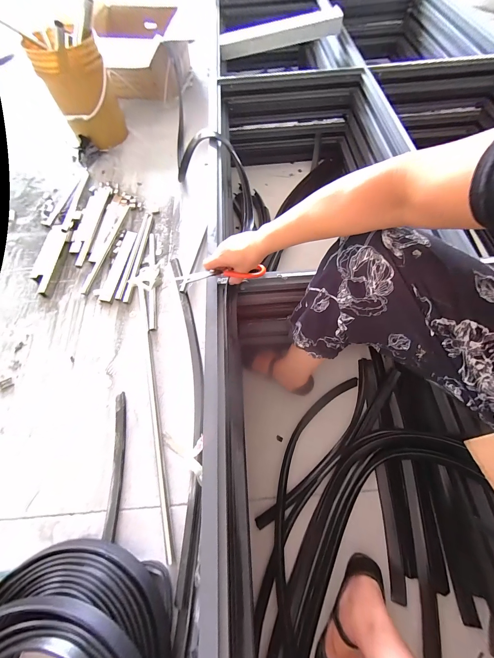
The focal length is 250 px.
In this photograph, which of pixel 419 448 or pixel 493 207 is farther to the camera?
pixel 419 448

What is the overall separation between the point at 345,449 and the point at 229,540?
376 millimetres

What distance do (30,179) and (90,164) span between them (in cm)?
29.2

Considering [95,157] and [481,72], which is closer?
[481,72]

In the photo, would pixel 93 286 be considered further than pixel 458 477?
Yes

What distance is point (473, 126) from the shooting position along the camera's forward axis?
1.129 m

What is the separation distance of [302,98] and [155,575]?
1.632 metres

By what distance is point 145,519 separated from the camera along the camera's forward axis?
62.2cm

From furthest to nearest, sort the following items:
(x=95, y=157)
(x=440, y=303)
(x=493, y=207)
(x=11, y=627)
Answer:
(x=95, y=157), (x=11, y=627), (x=440, y=303), (x=493, y=207)

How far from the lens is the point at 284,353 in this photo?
74.9 cm

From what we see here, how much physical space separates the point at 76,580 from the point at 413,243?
89.6 centimetres

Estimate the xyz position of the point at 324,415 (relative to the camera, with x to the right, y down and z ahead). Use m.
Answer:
(0.240, 0.270, 0.792)

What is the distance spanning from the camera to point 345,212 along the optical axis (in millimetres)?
315

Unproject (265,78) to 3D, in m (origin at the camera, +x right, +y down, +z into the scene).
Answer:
(0.072, -0.987, 1.001)

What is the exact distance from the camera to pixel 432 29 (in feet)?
5.095

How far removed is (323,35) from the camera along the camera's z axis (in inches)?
46.07

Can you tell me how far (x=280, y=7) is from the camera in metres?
1.475

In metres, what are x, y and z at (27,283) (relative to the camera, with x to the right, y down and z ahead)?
(-0.824, -0.172, 0.955)

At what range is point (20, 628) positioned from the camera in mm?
492

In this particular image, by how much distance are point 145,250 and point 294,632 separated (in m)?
1.156

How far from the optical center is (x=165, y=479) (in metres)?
0.664

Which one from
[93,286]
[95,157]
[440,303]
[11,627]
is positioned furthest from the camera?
[95,157]

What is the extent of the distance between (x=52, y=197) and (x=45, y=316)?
2.122 feet
